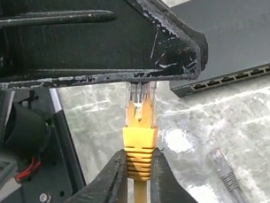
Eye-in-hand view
Prompt: What's the range from the camera to the grey plug seen at (225, 172)? Tell me briefly.
Response: 32.5 cm from the camera.

Prompt: does the black flat network switch seen at (260, 30) exceed 10 cm in distance from the camera
Reply YES or NO.
Response: YES

Prompt: Who's closer to the camera, the grey marbled counter seen at (251, 119) or the surface at (181, 46)? Tell me briefly.
Response: Going with the surface at (181, 46).

Prompt: Which one is deeper in the image, the surface at (111, 77) or the surface at (41, 194)? Tell me briefly.
Response: Looks like the surface at (41, 194).

Prompt: Please compare the surface at (180, 159) and the surface at (165, 8) and say which is nearer to the camera. Tell me briefly.
Response: The surface at (165, 8), it seems.

Prompt: How far does the surface at (8, 67) lie from the point of view of this shot? Tell me briefly.
Response: Close to 14.0 cm.

Prompt: Determine whether the surface at (204, 24) is located at a distance greater than 50 cm from the camera. Reply YES or NO.
Response: NO

